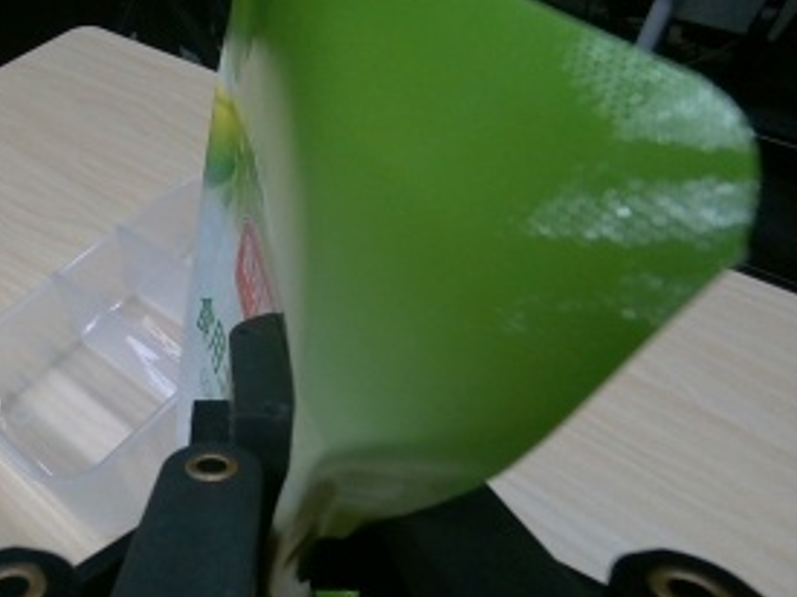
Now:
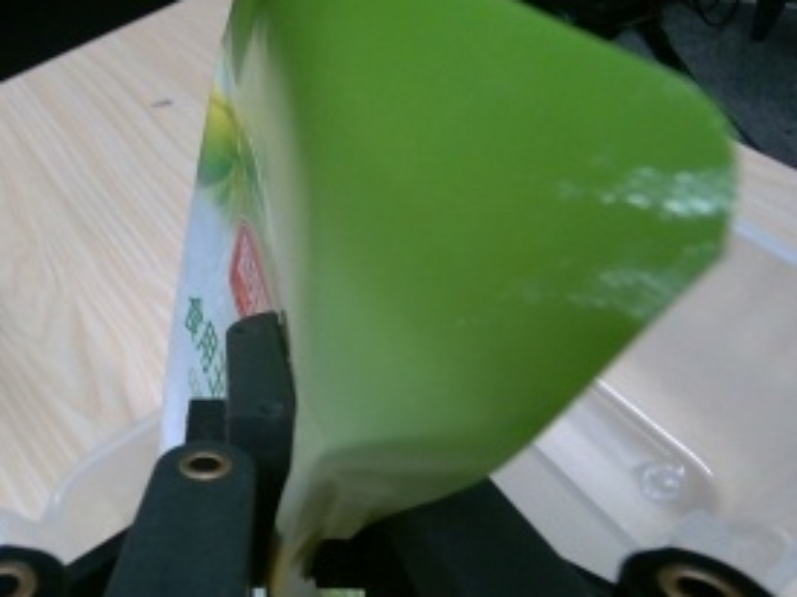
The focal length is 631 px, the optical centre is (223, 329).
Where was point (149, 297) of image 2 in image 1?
out of view
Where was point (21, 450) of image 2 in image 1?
out of view
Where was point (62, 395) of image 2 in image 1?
out of view
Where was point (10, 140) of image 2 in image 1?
out of view
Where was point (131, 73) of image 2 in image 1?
out of view
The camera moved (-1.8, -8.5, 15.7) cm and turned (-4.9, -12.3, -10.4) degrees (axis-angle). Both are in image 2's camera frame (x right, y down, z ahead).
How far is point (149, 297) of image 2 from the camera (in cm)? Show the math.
Same point in image 1: out of view, so can't triangulate
Estimated depth ~ 32.3 cm
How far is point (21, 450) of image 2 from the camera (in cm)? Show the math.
Same point in image 1: out of view, so can't triangulate
Estimated depth ~ 28.3 cm
